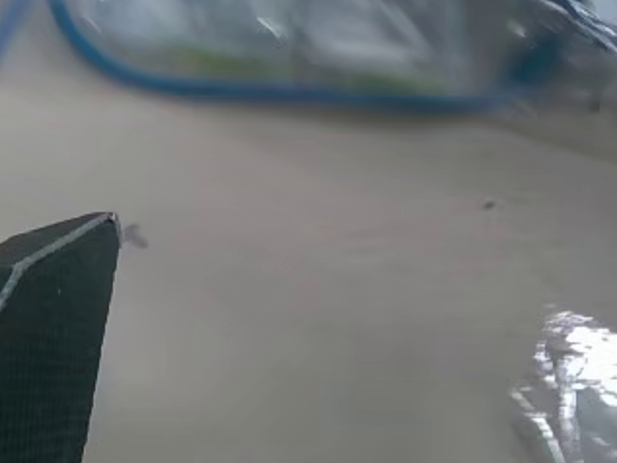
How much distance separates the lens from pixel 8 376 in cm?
6.9

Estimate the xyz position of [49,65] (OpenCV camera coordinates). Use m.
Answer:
(-0.080, -0.051, 0.234)

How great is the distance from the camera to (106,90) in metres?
0.230

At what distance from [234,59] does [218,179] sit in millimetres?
50

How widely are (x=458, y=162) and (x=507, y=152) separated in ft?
0.056

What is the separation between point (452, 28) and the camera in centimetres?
26.1

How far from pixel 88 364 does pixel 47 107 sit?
0.153m

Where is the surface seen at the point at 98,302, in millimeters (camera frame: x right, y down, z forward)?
(-25, 8, 93)

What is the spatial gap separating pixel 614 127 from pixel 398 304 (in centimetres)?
10.7

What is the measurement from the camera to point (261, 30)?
251 mm

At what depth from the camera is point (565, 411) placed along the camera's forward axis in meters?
0.184

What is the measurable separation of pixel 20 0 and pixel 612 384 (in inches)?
8.35

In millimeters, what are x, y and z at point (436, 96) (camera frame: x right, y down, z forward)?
(41, -43, 244)

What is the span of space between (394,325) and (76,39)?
136 millimetres

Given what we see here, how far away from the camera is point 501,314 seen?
199 mm

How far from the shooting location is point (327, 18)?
0.257 m

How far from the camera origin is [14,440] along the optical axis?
0.227 feet

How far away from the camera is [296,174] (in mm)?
219
